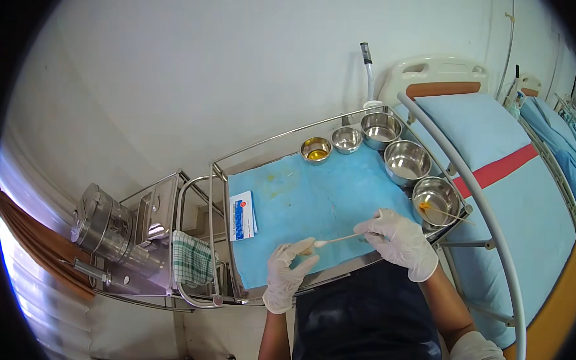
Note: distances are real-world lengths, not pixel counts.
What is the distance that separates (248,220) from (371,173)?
12.88 inches

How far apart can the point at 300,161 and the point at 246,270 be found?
0.318 metres

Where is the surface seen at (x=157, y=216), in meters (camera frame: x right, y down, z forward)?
(-0.416, 0.112, 0.522)

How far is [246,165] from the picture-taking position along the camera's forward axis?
24.40 inches

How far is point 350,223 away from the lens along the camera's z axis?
0.409 metres

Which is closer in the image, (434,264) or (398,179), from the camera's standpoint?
(434,264)

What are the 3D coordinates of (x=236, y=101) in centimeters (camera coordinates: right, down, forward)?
(-30.6, -45.3, 106.4)

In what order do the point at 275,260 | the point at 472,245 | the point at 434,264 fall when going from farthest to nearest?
1. the point at 472,245
2. the point at 275,260
3. the point at 434,264

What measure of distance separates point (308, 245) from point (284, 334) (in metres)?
0.210

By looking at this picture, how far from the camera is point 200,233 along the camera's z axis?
1.458 meters

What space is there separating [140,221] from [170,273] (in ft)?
1.095

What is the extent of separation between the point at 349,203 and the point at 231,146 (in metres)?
0.893

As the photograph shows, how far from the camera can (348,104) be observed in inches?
36.58

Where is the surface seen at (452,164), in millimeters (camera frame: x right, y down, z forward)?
(452, -47, 406)

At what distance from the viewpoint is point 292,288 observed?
0.325 m

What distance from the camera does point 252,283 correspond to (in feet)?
1.272

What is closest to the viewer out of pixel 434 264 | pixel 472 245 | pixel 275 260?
pixel 434 264

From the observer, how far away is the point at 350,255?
36.9cm

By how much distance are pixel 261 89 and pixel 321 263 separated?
3.106 feet

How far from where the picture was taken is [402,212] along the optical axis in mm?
387

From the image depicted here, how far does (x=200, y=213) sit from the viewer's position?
1455mm

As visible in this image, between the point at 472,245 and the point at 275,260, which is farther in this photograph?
the point at 472,245

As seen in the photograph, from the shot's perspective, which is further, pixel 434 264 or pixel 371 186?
pixel 371 186
